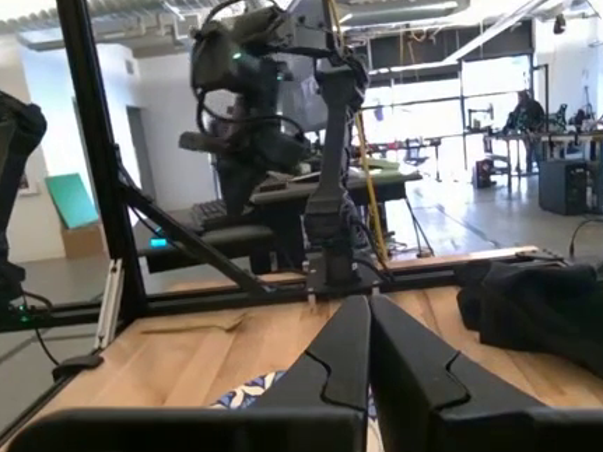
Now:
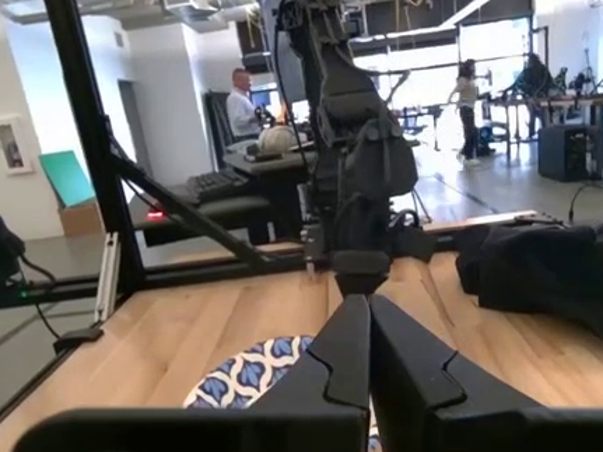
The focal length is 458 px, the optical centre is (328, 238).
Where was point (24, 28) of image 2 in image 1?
[39, 55]
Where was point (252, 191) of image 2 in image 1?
[255, 220]
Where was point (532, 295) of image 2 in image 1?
[533, 333]
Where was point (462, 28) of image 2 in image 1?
[464, 64]
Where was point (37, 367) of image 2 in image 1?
[35, 394]
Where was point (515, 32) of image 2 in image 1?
[516, 69]
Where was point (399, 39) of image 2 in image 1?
[403, 73]
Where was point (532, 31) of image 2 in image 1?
[533, 68]
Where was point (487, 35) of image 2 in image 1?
[488, 71]
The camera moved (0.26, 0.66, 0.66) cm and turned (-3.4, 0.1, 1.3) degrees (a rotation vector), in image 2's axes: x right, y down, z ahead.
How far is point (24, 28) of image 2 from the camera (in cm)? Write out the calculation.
Match in image 1: (39, 55)
Lens distortion: small
Without the rotation = (39, 55) rotated by (3.4, -0.1, -1.3) degrees = (26, 29)
Disparity in x = 26 - 24 = 2 px, too small to triangulate
Depth: about 471.0 cm
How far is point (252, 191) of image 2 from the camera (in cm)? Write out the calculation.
Match in image 1: (255, 220)
Lens distortion: small
Without the rotation = (255, 220) rotated by (3.4, -0.1, -1.3) degrees = (253, 194)
Disparity in y = 194 - 191 = 3 px, too small to triangulate
Depth: about 114.5 cm
